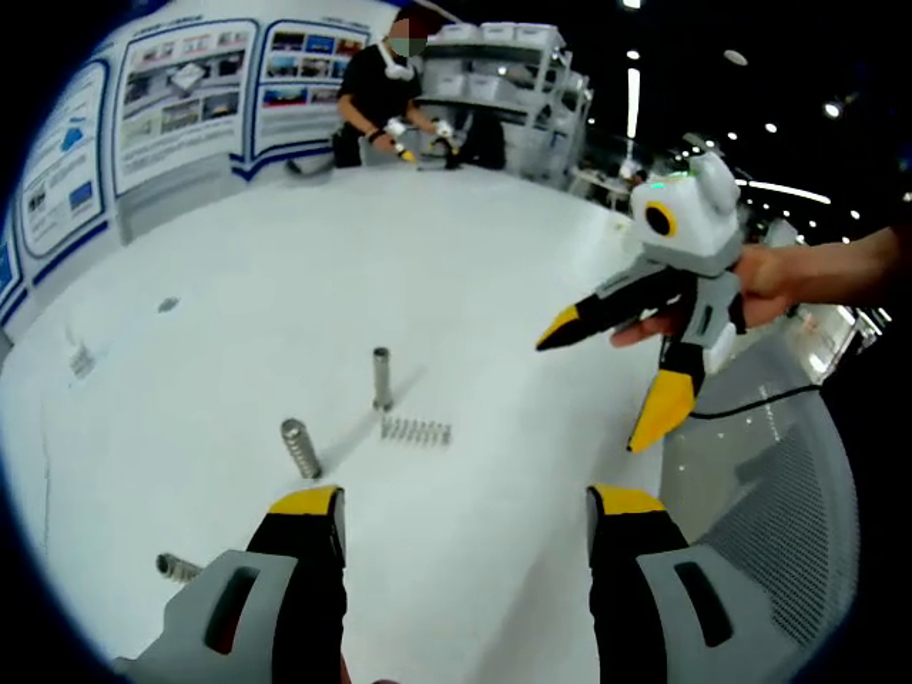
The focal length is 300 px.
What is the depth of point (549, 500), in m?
0.191
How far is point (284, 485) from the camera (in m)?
0.164
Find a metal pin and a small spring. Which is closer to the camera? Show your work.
Metal pin: at (295, 438), depth ≈ 14.3 cm
Small spring: at (425, 433), depth ≈ 21.9 cm
Compare the depths: 14.3 < 21.9
Closer: metal pin
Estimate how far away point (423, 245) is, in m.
0.476
